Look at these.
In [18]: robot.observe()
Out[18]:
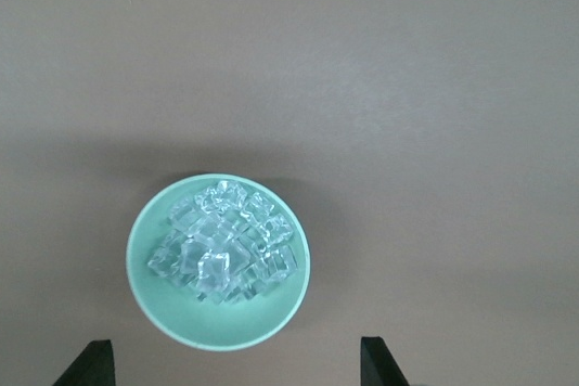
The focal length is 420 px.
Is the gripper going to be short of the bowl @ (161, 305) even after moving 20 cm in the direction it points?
nope
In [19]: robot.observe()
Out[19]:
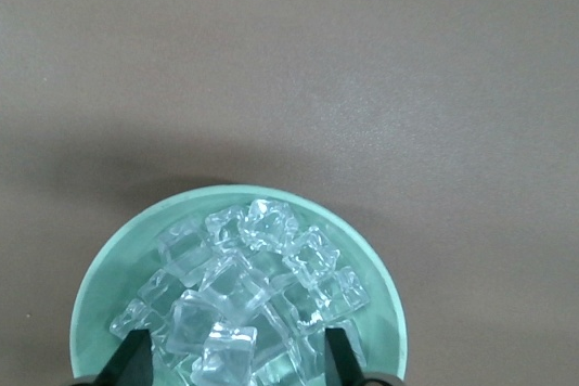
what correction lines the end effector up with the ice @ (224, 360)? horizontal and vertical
Shift it 0.8 cm left and 2.0 cm down.
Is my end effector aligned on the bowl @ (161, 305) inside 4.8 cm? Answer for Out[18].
nope
